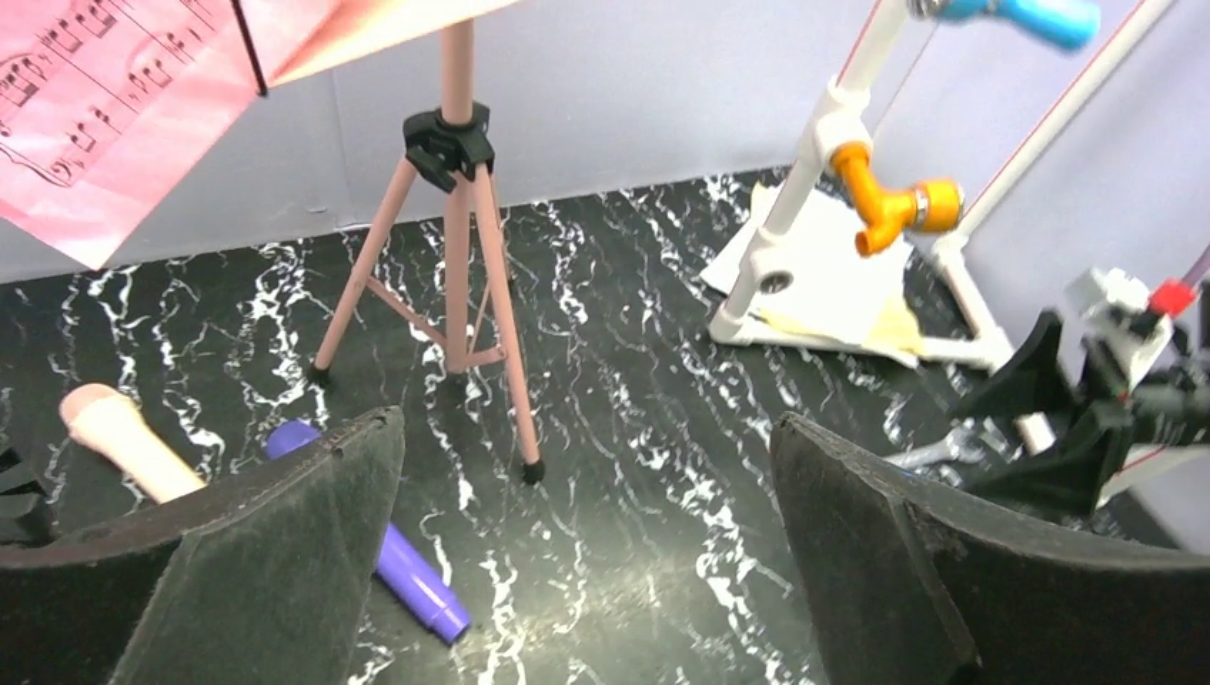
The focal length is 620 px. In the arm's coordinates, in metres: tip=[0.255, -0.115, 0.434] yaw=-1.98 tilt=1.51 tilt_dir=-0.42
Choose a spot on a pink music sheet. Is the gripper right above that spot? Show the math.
Pink music sheet: pixel (127, 82)
Where the gripper would land: (493, 683)
Error right in the image: about -0.152 m
Error up in the image: about 0.112 m
Image right, in the arm's axes = (cos(yaw), sin(yaw)) = (cos(-1.98), sin(-1.98)) = (-0.398, -0.917)
Image up, in the arm's axes = (-sin(yaw), cos(yaw)) = (0.917, -0.398)
Move = error right * image right + error up * image up = -0.152 * (-0.398, -0.917) + 0.112 * (0.917, -0.398) = (0.163, 0.095) m
New position = tip + move = (0.255, -0.115) + (0.163, 0.095) = (0.418, -0.020) m
Length of the move = sqrt(0.163^2 + 0.095^2) = 0.189 m
Lined up (within 0.02 m)? 0.189 >= 0.02, so no
